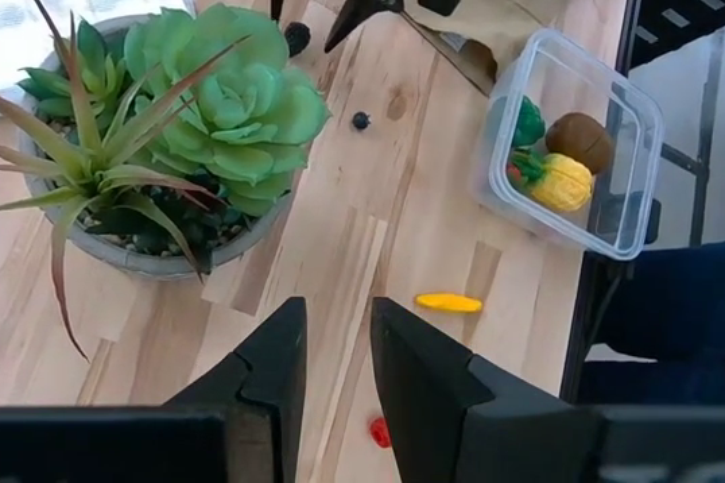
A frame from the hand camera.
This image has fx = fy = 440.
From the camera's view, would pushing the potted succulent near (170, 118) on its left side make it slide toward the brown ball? Yes
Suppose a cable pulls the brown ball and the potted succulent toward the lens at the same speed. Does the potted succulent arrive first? Yes
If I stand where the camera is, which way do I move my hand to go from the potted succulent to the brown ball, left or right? Right
